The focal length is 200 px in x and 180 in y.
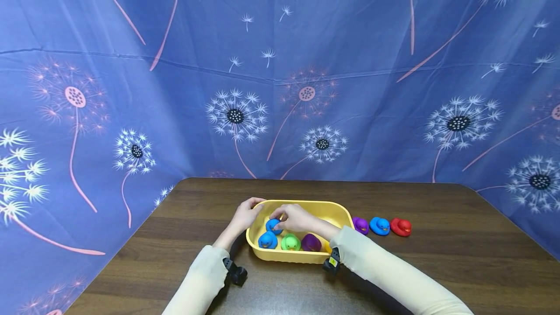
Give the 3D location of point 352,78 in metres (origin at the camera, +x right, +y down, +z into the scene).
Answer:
(0.191, -0.217, 0.503)

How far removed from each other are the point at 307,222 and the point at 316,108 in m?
0.332

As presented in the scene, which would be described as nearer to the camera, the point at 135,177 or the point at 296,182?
the point at 135,177

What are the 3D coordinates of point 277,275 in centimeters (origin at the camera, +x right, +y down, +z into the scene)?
(0.6, 28.0, 43.7)

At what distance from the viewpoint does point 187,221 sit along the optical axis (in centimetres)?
58.2

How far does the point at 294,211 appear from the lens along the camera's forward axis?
17.89 inches

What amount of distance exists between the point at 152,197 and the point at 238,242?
1.064 feet

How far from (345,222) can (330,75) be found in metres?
0.405

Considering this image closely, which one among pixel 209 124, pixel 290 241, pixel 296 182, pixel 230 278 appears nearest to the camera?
pixel 230 278

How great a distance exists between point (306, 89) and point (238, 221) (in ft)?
1.298

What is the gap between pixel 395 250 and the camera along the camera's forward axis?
0.487 m

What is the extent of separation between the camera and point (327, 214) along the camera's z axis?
0.549 meters

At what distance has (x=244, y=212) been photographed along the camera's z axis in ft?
1.602

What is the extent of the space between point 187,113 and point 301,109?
33.2 cm

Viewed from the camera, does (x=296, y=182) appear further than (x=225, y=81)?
Yes

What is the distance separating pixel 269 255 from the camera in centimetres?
44.9

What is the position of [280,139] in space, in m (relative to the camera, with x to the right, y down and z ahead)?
(0.017, -0.064, 0.628)

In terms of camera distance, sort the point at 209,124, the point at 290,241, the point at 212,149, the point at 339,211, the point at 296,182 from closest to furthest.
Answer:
the point at 290,241 < the point at 339,211 < the point at 209,124 < the point at 212,149 < the point at 296,182

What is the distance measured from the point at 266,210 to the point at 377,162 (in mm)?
398

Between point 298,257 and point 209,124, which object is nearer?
point 298,257

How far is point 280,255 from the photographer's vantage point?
44.6 cm

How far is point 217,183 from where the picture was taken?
0.754m

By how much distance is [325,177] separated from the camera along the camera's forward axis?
72.7 centimetres
